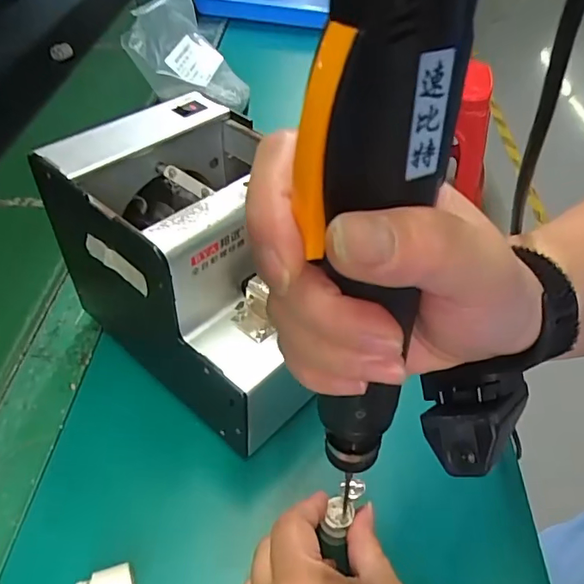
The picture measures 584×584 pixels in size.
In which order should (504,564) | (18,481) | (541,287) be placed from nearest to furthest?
(541,287)
(504,564)
(18,481)

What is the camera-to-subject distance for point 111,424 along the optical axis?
354mm

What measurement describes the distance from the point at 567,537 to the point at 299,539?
0.302 metres

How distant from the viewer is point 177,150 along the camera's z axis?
33.6 cm

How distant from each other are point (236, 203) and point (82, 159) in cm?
9.3

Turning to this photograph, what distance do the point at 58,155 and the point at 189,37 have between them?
1.207ft

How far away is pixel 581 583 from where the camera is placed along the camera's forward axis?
38.1 cm

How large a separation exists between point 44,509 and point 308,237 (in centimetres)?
27.0

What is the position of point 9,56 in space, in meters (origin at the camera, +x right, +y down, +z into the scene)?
(-0.423, -0.353, 0.783)

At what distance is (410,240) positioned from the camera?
0.407 ft

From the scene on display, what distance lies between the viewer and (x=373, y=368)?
0.525 ft

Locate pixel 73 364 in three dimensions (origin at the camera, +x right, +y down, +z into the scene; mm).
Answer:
(-161, 54, 379)

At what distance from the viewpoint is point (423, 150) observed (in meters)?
0.127

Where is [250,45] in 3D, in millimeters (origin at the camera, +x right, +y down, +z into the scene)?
(-67, -402, 841)

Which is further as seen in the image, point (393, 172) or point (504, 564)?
point (504, 564)

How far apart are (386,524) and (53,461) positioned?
0.698 ft

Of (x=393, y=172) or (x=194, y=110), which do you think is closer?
(x=393, y=172)

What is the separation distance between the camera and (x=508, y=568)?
0.940 feet

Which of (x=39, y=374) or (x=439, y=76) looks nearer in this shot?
(x=439, y=76)

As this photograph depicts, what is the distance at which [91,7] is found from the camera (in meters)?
0.815

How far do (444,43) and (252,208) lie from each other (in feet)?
0.201

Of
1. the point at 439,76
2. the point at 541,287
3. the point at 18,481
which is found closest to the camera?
the point at 439,76

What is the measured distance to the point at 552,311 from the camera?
0.657ft
